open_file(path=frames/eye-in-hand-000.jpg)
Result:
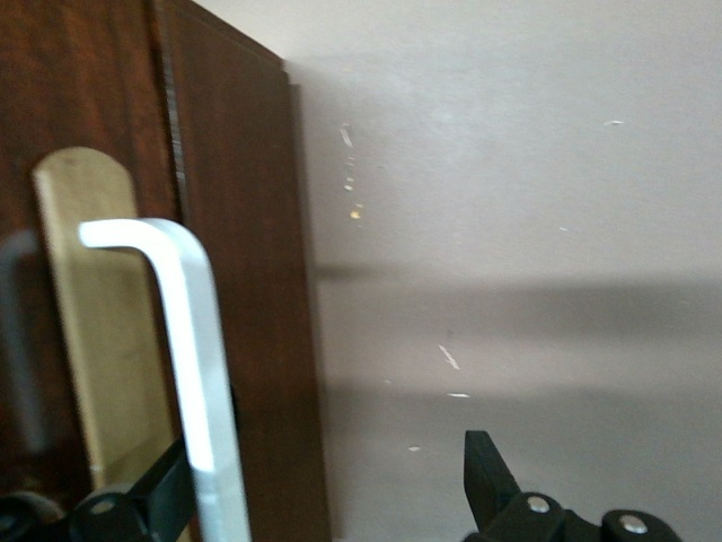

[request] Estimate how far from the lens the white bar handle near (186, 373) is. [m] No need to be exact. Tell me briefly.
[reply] Estimated at 0.12 metres.
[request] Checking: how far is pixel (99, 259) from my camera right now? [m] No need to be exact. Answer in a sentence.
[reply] The camera is 0.13 metres from pixel (99, 259).
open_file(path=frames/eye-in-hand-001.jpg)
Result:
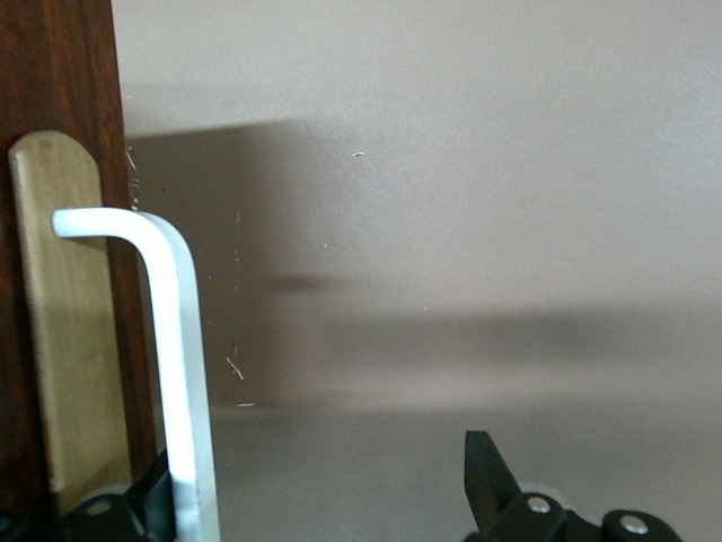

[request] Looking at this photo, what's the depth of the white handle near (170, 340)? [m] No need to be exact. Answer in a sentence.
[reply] The camera is 0.11 metres from the white handle near (170, 340).
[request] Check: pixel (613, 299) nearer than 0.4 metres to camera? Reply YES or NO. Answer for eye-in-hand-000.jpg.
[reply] YES
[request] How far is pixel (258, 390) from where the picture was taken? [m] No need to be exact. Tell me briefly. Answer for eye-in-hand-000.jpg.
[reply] Around 0.21 metres.
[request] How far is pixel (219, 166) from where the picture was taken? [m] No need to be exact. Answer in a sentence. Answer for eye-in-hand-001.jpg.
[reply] It's roughly 0.26 metres from the lens.
